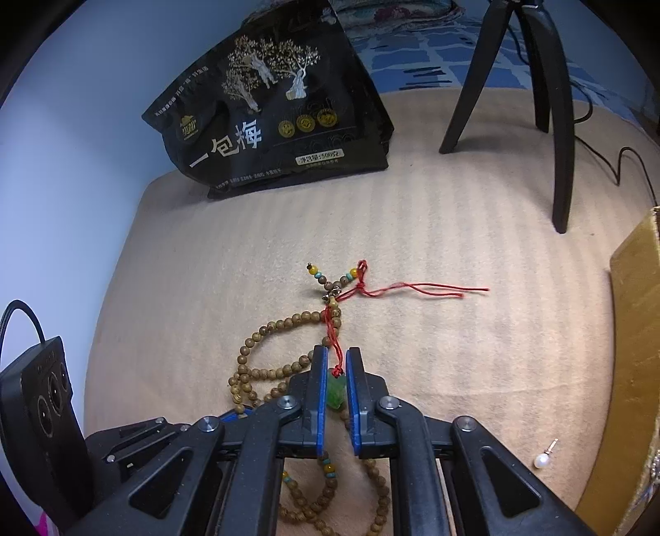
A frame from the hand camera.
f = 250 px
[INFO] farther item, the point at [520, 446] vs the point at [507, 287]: The point at [507, 287].
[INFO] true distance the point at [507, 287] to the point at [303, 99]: 19.9 centimetres.
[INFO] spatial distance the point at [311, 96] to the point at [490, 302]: 19.4 centimetres.
